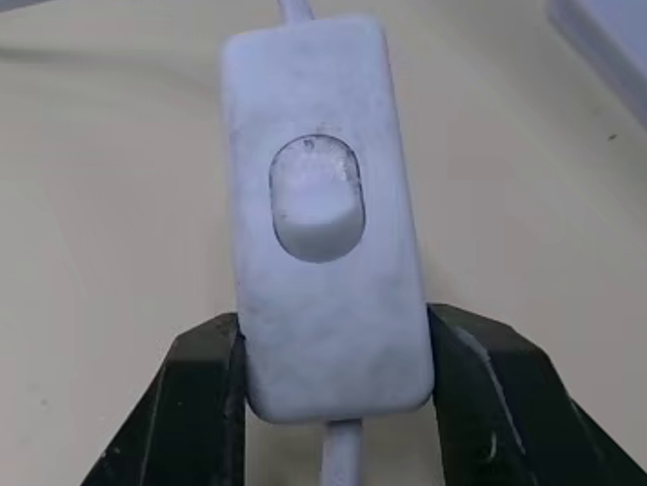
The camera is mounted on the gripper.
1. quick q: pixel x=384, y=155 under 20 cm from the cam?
yes
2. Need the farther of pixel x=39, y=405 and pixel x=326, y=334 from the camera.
pixel x=39, y=405
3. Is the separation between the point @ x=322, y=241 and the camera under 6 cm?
no
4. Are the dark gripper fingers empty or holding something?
Holding something
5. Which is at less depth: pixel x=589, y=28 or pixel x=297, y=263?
pixel x=297, y=263
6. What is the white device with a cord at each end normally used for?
It is an inline cord switch, used to turn a lamp or other electrical device on and off.
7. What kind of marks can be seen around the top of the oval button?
Small dark specks of grime
